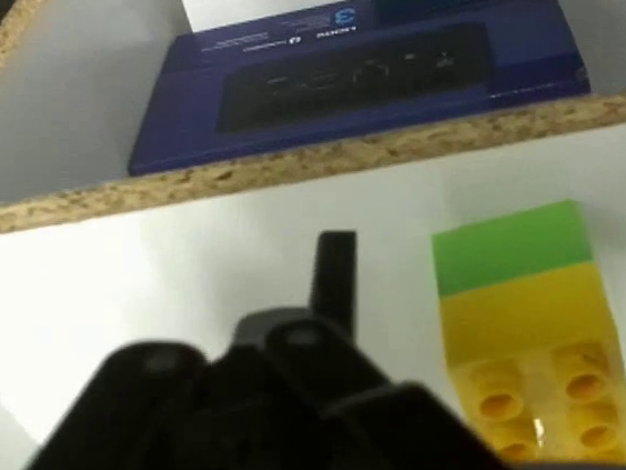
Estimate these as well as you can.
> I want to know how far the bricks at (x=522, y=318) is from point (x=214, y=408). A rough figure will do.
roughly 0.06 m
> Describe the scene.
A black gripper reaches over a white surface, with yellow and green toy bricks on the right. Behind a raw chipboard edge at the top lies a dark blue box with a picture of a black device on it.
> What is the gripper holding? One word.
Nothing
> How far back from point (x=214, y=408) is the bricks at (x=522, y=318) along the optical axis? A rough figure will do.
roughly 0.03 m
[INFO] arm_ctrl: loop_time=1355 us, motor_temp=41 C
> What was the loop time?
The loop time was 1355 us.
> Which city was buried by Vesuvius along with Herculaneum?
Pompeii was buried along with Herculaneum in AD 79.
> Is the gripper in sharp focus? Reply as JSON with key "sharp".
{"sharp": false}
